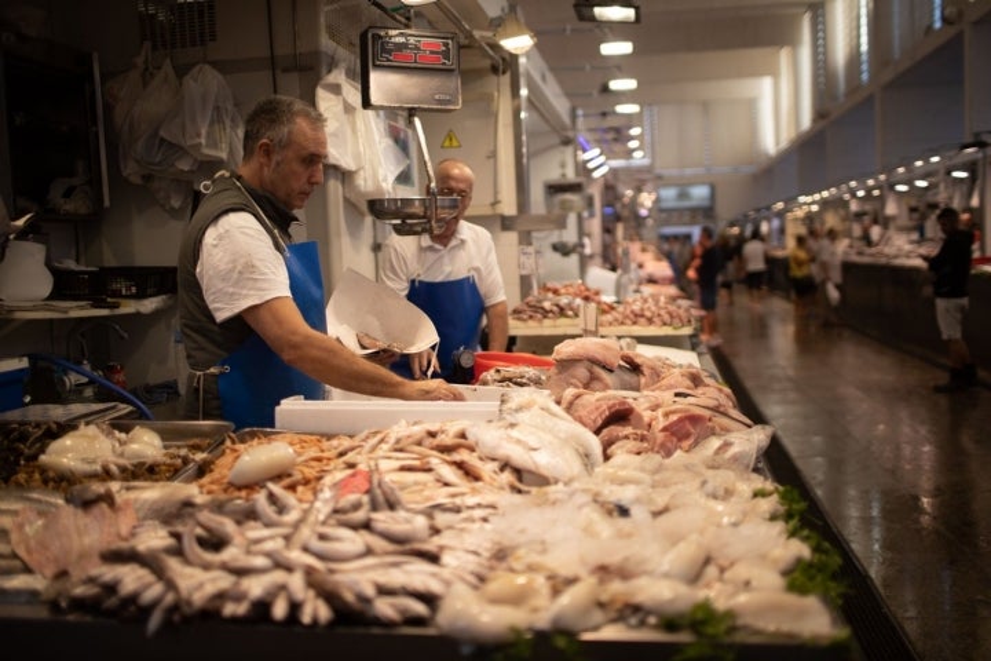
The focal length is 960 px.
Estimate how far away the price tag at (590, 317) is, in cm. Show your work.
Endpoints: (588, 302), (590, 336)
Real span ≈ 22.8 cm
Apparent span = √((590 - 588)² + (336 - 302)²) = 34 px
Depth = focal length × real span / apparent span = 960 × 22.8 / 34 = 643.8 cm
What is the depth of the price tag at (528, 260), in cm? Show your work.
Endpoints: (526, 245), (528, 275)
Real span ≈ 28.4 cm
Apparent span = √((528 - 526)² + (275 - 245)²) = 30 px
Depth = focal length × real span / apparent span = 960 × 28.4 / 30 = 908.8 cm
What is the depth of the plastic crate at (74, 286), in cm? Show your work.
Endpoints: (53, 282), (103, 286)
Real span ≈ 28.7 cm
Apparent span = √((103 - 53)² + (286 - 282)²) = 50 px
Depth = focal length × real span / apparent span = 960 × 28.7 / 50 = 551.0 cm
